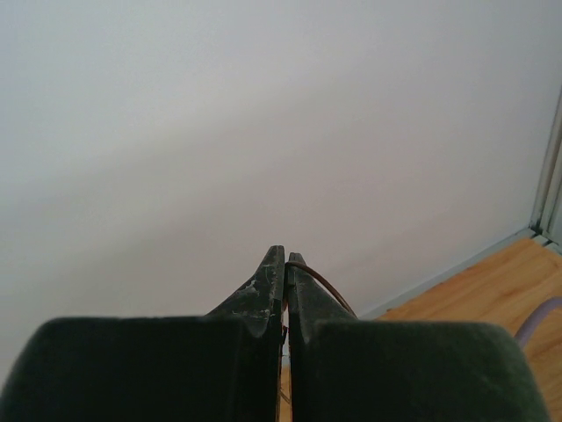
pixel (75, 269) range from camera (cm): 42
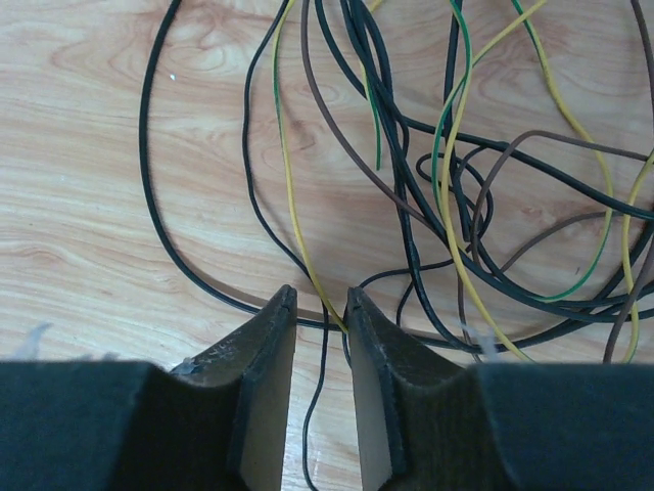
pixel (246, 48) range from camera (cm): 15
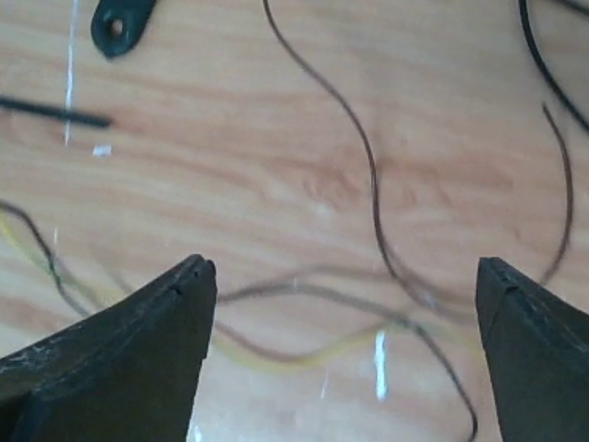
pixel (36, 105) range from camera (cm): 29
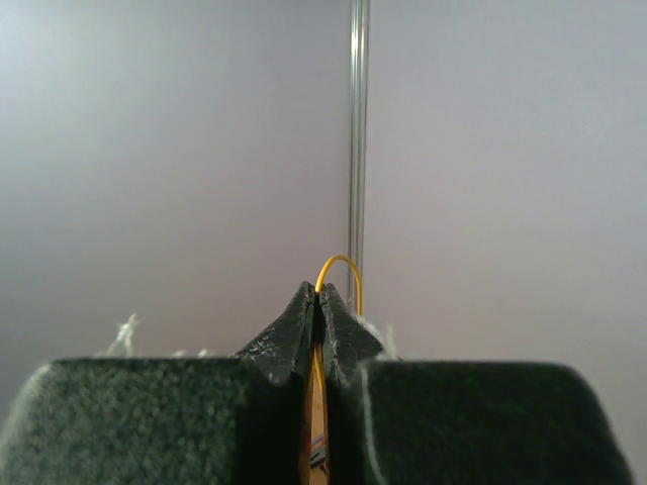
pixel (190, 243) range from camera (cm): 89
